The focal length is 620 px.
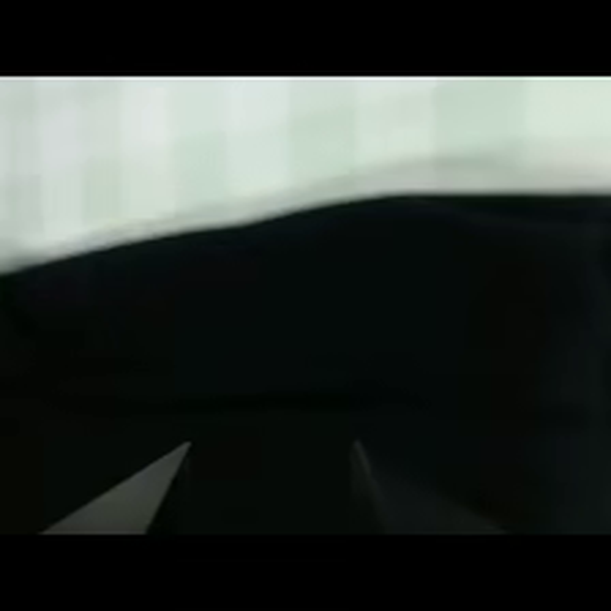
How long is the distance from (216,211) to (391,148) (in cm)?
10.9

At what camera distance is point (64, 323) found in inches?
16.47

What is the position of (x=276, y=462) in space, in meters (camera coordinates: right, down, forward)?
(0.006, 0.068, 0.344)

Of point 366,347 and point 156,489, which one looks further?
point 366,347

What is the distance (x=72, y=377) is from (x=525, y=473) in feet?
0.919

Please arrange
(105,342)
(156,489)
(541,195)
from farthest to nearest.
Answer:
(105,342)
(541,195)
(156,489)

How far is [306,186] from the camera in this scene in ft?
1.093

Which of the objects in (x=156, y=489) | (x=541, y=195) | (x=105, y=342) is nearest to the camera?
(x=156, y=489)

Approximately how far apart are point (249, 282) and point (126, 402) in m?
0.114

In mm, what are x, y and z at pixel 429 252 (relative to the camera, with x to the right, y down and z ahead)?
(79, -42, 302)

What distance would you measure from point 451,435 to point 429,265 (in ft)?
0.272

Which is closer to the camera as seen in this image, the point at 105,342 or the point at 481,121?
the point at 481,121

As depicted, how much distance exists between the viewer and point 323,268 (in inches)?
12.99

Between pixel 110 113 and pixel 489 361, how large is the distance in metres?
0.278

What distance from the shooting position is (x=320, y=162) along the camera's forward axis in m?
0.328

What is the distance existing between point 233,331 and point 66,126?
0.625 feet

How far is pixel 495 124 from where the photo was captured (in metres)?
0.282

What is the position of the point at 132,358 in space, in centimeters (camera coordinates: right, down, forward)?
(-8.3, 1.2, 39.2)

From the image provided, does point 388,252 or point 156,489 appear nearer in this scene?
point 156,489

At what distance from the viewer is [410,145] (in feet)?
0.993

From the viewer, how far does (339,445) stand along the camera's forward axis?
328 mm

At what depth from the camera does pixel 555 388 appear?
0.921 feet

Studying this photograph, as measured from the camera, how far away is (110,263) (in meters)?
0.401
